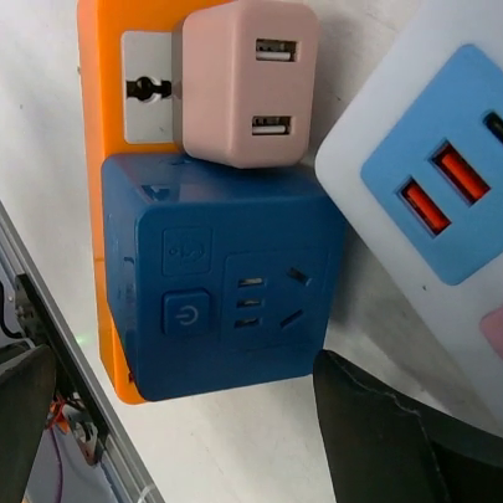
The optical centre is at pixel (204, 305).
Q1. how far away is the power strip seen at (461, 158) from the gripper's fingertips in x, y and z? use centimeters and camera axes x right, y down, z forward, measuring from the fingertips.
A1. 5.7, -4.6, -5.4

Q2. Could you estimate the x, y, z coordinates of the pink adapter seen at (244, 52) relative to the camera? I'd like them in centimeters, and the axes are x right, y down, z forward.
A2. 1.0, -6.2, 11.9

